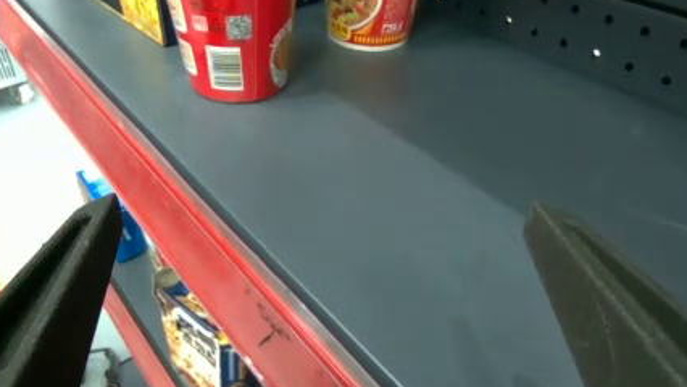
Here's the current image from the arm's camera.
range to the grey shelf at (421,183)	0.317 metres
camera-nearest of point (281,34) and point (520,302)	point (520,302)
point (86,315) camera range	0.095 metres
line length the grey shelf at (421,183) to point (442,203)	0.021 metres
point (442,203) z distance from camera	0.303 metres
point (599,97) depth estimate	0.407 metres
